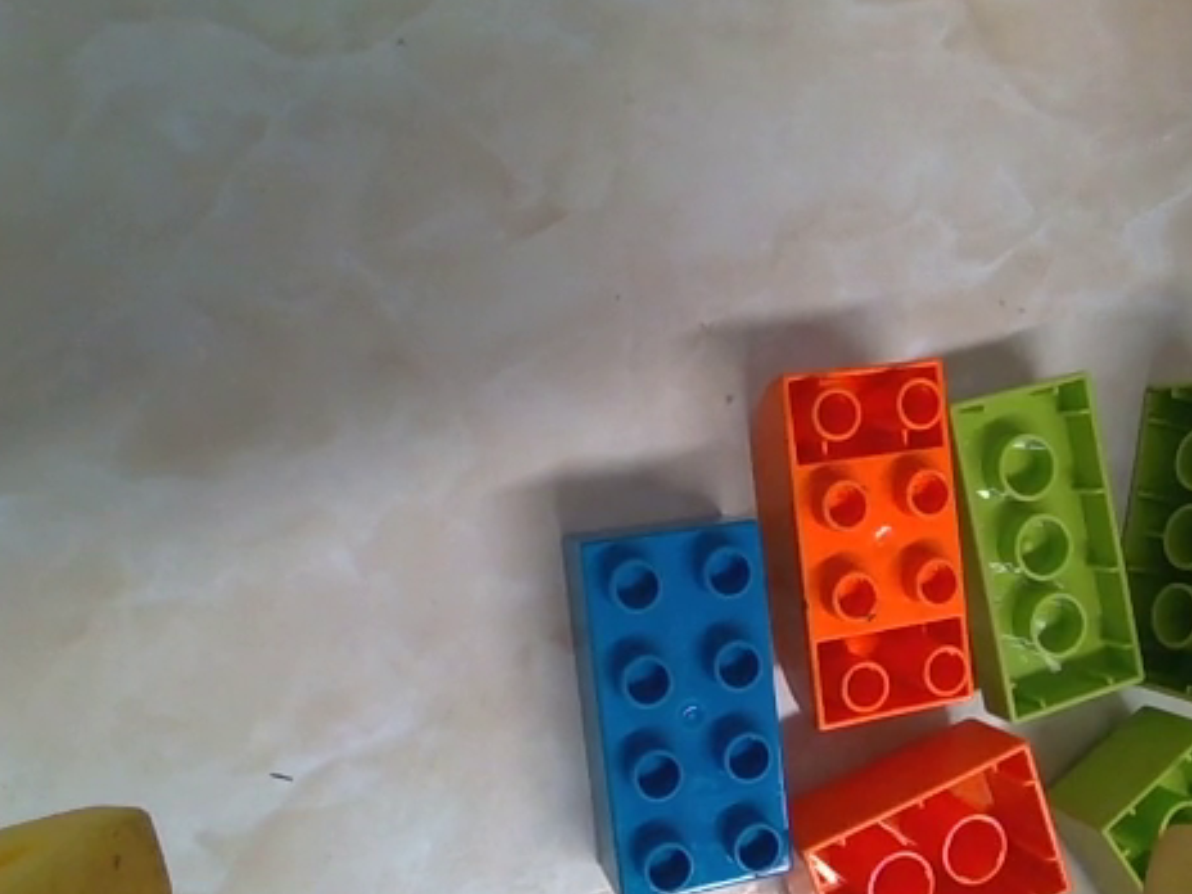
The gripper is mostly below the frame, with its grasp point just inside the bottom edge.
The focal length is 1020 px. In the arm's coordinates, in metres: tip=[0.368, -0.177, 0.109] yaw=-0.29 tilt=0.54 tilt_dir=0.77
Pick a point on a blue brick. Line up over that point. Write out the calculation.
Blue brick: at (679, 710)
Spot straight below the gripper: (511, 690)
Gap right in the image ≈ 0.026 m
Gap up in the image ≈ -0.002 m
Image right, in the arm's axes = (cos(yaw), sin(yaw)) = (cos(-0.29), sin(-0.29)) = (0.958, -0.286)
Image up, in the arm's axes = (-sin(yaw), cos(yaw)) = (0.286, 0.958)
Move = gap right × image right + gap up × image up = 0.026 × (0.958, -0.286) + (-0.002) × (0.286, 0.958) = (0.024, -0.009) m
Goal = tip + move = (0.368, -0.177) + (0.024, -0.009) = (0.392, -0.186) m
Distance to move = √(0.024² + (-0.009)²) = 0.026 m
Already lined up (within 0.02 m)? 0.026 ≥ 0.02, so no
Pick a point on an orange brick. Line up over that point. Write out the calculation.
Orange brick: at (872, 538)
Spot straight below the gripper: (511, 690)
Gap right in the image ≈ 0.062 m
Gap up in the image ≈ 0.028 m
Image right, in the arm's axes = (cos(yaw), sin(yaw)) = (cos(-0.29), sin(-0.29)) = (0.958, -0.286)
Image up, in the arm's axes = (-sin(yaw), cos(yaw)) = (0.286, 0.958)
Move = gap right × image right + gap up × image up = 0.062 × (0.958, -0.286) + 0.028 × (0.286, 0.958) = (0.067, 0.009) m
Goal = tip + move = (0.368, -0.177) + (0.067, 0.009) = (0.435, -0.168) m
Distance to move = √(0.067² + 0.009²) = 0.068 m
Already lined up (within 0.02 m)? 0.068 ≥ 0.02, so no
